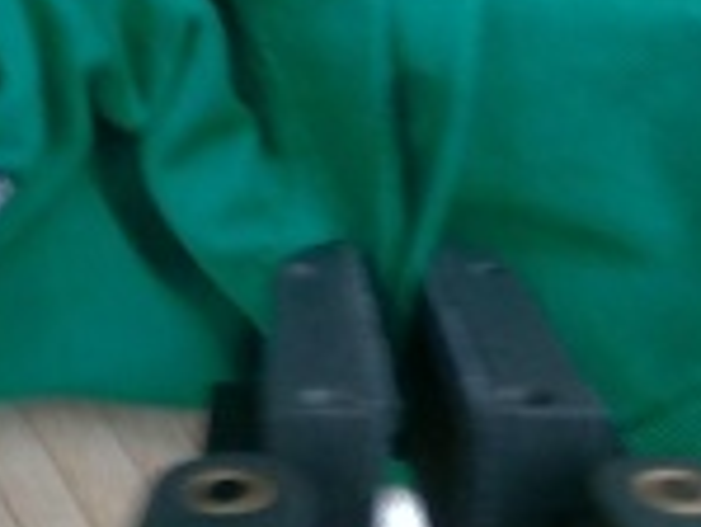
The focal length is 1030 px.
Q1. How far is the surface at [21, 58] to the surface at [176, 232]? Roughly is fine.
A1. They're about 3 centimeters apart.

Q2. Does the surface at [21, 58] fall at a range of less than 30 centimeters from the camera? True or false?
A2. True

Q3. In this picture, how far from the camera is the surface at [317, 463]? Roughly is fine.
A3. Close to 8 centimeters.

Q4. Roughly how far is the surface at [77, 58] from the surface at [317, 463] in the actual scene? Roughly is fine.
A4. Roughly 7 centimeters in a straight line.

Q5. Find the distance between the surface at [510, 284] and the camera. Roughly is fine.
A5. Looks like 10 centimeters.

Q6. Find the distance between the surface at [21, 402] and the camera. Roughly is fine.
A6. Roughly 13 centimeters.

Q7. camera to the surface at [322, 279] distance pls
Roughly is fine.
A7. Around 11 centimeters.

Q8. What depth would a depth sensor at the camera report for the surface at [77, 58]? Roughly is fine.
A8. It's about 12 centimeters away.

